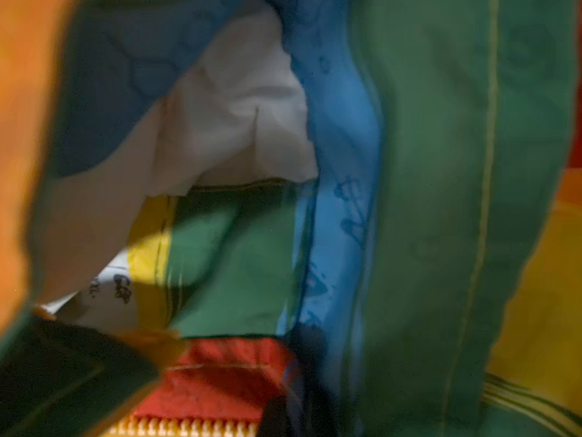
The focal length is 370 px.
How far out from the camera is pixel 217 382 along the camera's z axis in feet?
0.35

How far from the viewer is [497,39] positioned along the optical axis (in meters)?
0.06

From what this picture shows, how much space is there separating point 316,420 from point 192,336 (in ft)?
0.15

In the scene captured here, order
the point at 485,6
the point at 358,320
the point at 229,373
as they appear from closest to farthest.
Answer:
the point at 485,6, the point at 358,320, the point at 229,373

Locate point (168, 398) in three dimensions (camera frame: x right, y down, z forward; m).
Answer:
(-0.035, 0.049, 0.109)

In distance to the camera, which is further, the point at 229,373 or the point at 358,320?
the point at 229,373

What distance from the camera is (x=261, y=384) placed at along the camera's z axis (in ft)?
0.35

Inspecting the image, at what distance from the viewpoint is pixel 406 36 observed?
0.06 m

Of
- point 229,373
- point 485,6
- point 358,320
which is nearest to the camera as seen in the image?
point 485,6

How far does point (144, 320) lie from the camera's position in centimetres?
11.3

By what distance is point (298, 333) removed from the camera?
0.343 feet

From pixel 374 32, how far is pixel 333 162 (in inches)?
1.29

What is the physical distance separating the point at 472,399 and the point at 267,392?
0.172 ft

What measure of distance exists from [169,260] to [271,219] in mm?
33

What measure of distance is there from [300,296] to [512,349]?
0.06m

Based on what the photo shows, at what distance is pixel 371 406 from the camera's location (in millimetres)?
89

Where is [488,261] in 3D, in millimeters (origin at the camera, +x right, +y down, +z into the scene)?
(43, 9, 81)

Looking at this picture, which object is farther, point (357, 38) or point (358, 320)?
point (358, 320)

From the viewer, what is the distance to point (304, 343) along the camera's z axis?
0.10m

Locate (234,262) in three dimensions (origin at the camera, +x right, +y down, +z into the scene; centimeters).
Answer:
(-1.5, 1.1, 10.3)

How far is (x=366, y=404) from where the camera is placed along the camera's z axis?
8.9 centimetres
